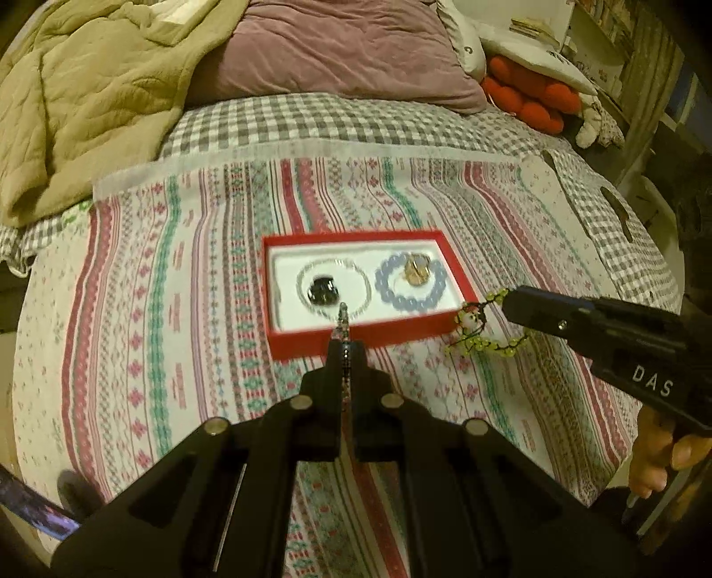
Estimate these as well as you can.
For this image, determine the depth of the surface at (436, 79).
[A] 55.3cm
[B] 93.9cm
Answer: A
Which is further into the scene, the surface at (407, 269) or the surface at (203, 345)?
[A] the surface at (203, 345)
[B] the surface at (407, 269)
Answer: B
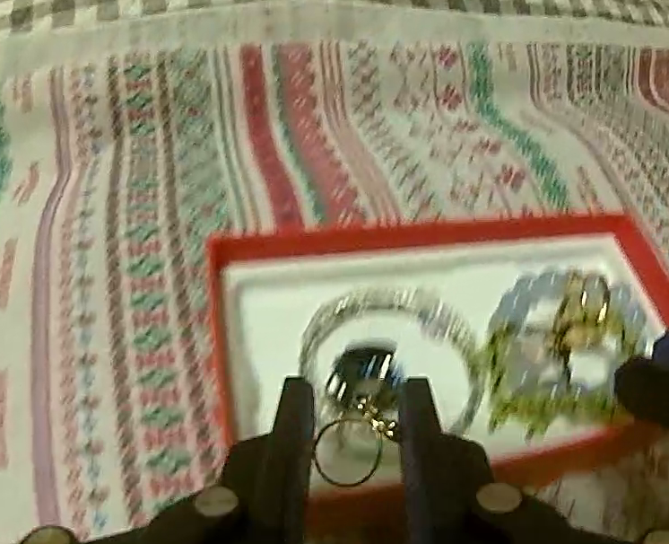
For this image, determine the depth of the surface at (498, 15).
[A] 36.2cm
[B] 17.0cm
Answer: A
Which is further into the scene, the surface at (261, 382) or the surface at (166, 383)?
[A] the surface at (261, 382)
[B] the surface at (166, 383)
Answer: B
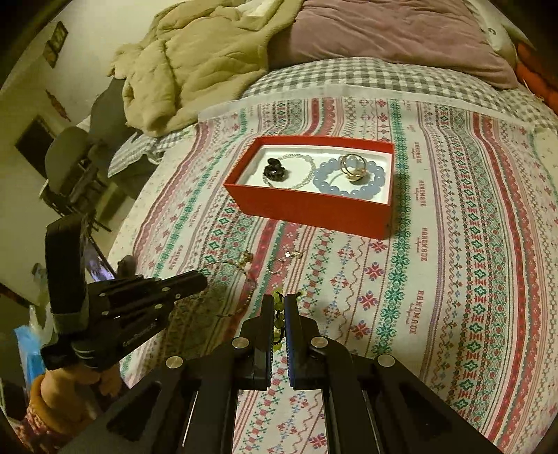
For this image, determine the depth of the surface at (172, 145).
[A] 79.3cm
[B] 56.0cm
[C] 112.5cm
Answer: B
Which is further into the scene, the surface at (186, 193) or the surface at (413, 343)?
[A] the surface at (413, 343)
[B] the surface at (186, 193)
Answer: B
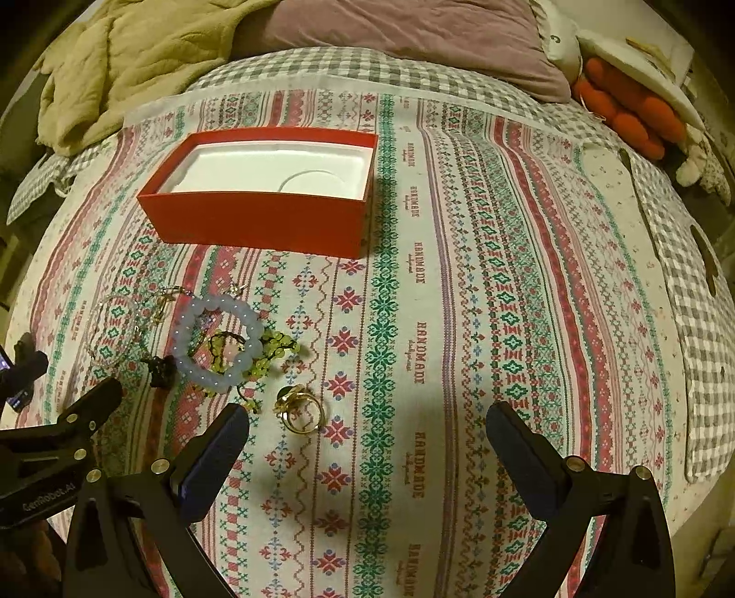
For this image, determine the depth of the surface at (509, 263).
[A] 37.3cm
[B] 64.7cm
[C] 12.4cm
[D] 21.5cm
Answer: D
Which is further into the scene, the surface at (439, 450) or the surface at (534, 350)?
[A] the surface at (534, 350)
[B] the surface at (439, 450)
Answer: A
